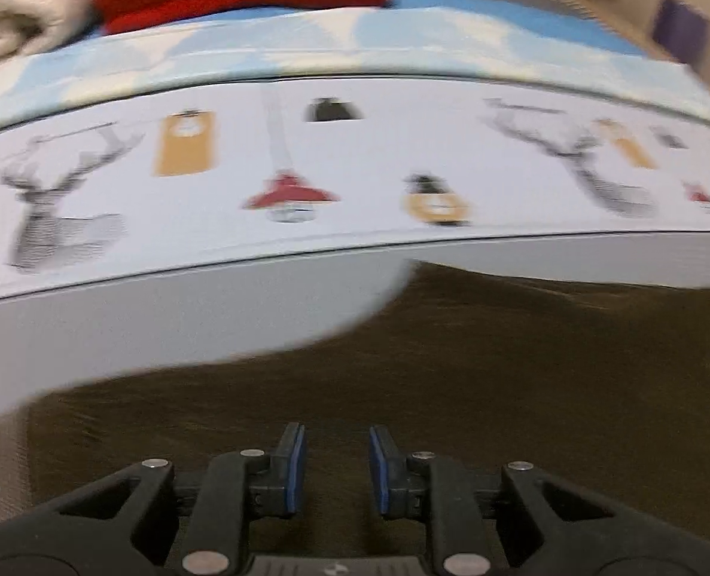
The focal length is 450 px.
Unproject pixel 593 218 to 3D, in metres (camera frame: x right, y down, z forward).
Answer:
(0.261, -0.081, 0.437)

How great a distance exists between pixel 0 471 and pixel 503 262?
39.9 cm

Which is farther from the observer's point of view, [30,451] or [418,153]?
[418,153]

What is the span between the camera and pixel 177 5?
65.3cm

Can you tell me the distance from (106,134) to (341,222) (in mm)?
314

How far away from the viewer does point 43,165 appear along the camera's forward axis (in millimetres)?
409

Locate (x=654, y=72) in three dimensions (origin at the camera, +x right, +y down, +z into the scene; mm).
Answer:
(742, -553, 827)

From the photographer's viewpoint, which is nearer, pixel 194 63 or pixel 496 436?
pixel 496 436

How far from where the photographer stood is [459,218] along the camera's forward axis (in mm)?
403

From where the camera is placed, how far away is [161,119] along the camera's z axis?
1.536ft

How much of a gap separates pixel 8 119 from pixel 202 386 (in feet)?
1.834

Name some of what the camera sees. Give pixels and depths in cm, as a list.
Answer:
- dark olive-brown pants [530,376]: 28.3 cm

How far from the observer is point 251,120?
0.474 m

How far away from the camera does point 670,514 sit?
22.3 cm

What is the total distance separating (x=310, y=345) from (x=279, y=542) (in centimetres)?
12.0

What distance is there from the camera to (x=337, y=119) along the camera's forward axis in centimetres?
49.0

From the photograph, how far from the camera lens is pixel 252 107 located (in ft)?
1.619

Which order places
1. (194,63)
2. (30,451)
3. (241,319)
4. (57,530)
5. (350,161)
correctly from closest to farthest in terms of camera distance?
1. (57,530)
2. (30,451)
3. (241,319)
4. (350,161)
5. (194,63)
